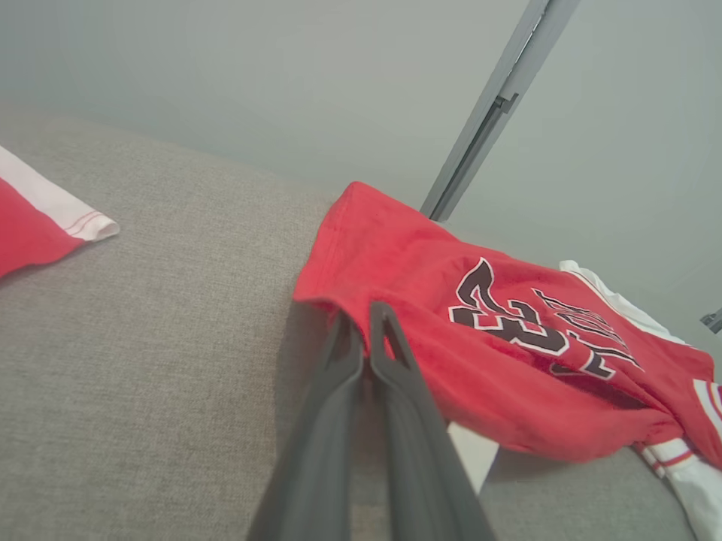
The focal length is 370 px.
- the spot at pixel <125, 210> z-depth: 239 millimeters
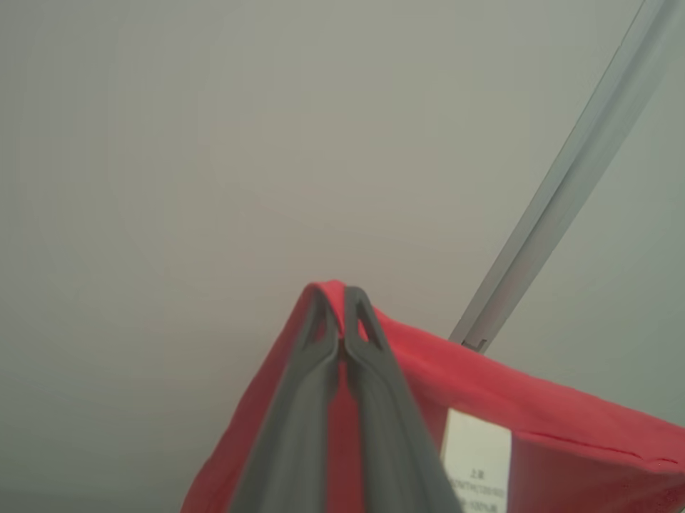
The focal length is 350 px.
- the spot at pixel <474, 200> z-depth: 385 millimeters
